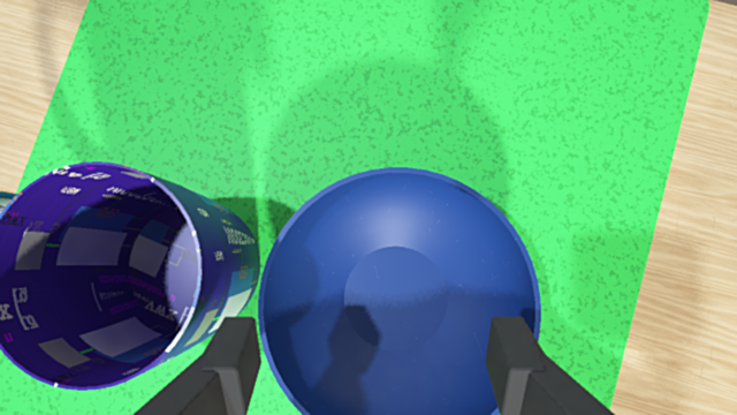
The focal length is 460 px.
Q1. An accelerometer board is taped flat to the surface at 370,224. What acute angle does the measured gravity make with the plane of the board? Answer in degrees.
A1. 55

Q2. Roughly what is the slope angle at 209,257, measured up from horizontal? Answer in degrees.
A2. 90

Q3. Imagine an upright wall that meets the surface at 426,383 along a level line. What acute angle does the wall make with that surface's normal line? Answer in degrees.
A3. 35

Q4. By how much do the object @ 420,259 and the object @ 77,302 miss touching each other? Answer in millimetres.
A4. 8

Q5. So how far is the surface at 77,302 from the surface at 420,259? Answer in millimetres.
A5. 162

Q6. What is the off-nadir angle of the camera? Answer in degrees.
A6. 6

